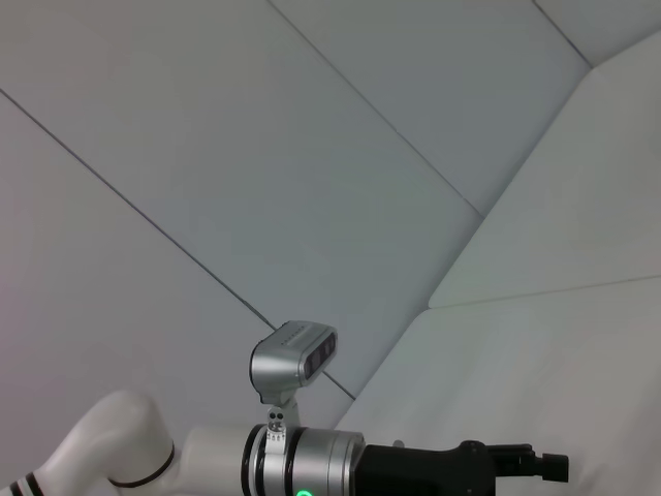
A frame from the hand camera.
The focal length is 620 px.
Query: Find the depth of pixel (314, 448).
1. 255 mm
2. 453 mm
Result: 2
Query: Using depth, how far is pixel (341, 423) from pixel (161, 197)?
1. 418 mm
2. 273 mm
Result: 1
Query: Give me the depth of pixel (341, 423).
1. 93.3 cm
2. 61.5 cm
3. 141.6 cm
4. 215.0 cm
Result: 1
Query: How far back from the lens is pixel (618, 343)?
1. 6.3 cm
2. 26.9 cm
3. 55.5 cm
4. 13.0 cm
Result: 3
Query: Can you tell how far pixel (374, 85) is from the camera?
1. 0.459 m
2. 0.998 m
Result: 2
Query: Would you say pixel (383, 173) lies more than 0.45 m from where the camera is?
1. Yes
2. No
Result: 1
